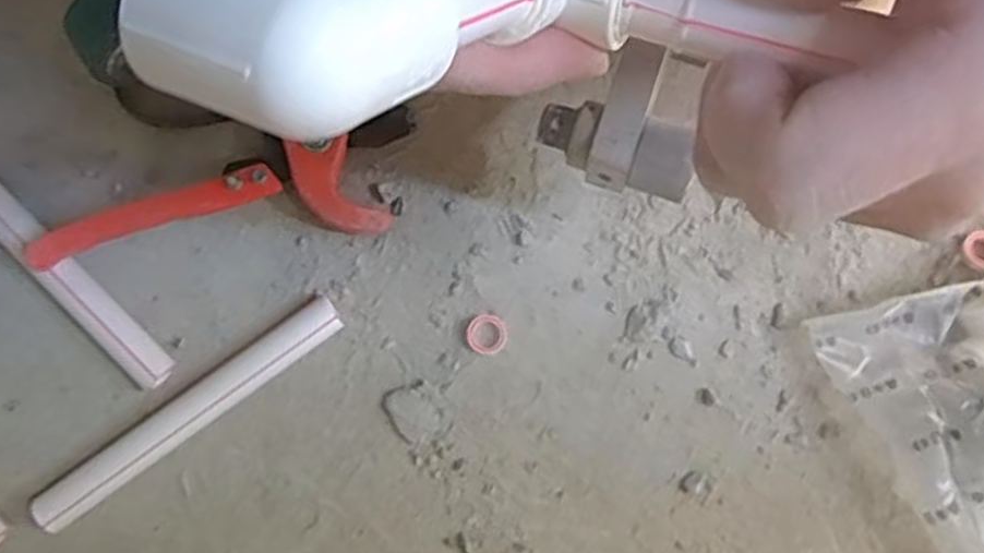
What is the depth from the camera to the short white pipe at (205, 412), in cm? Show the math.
Edge pixels: (35, 522), (335, 308)
Real size parallel to the image plane ~ 18.7 cm
Apparent size = sqrt((335 - 35)**2 + (522 - 308)**2) = 369 px
Focal length ~ 840 px
Distance from the camera = focal length * real size / apparent size = 840 * 18.7 / 369 = 42.6 cm
